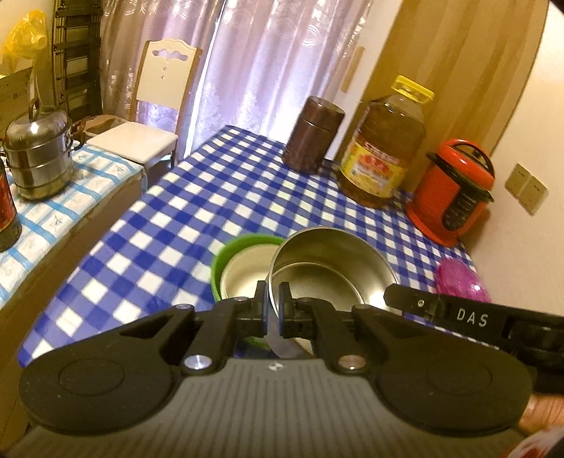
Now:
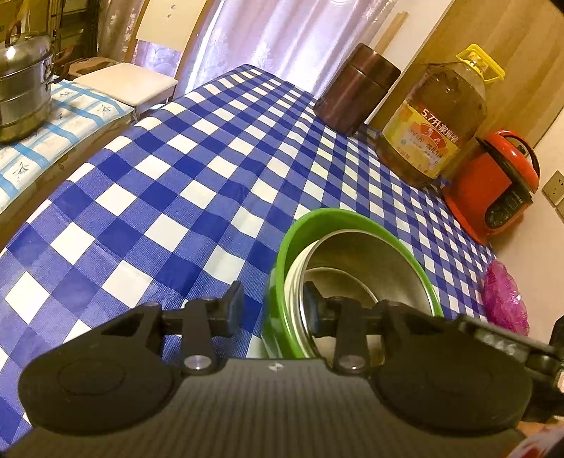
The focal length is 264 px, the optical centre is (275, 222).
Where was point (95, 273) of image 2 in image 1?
[132, 278]
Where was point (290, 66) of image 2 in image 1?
[276, 110]
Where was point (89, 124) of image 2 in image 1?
[107, 182]
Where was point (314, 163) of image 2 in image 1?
[273, 203]
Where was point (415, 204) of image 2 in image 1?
[368, 222]
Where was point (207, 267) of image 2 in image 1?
[193, 273]
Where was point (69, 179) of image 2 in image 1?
[112, 229]
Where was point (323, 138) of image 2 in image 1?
[285, 182]
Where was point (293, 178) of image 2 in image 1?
[254, 217]
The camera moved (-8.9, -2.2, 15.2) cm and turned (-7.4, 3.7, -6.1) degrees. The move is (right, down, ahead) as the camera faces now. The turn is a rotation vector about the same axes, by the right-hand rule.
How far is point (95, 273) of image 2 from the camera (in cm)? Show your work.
Match in image 1: (132, 278)
Lens distortion: too large to triangulate
Depth ≈ 14.9 cm
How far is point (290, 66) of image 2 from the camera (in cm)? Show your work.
Match in image 1: (276, 110)
Lens distortion: too large to triangulate
Depth ≈ 129.3 cm
